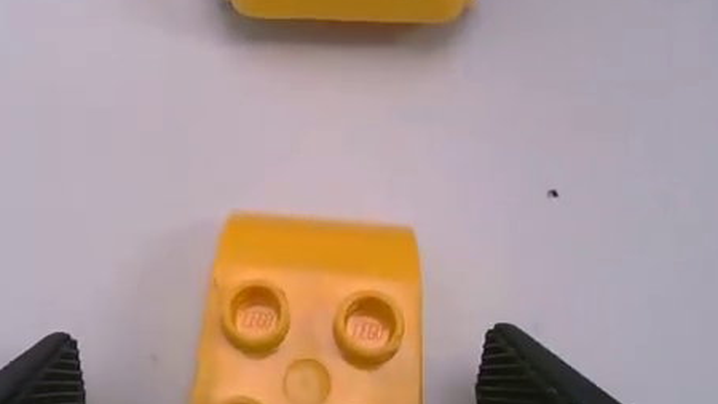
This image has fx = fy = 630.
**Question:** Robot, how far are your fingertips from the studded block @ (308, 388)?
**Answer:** 1.3 cm.

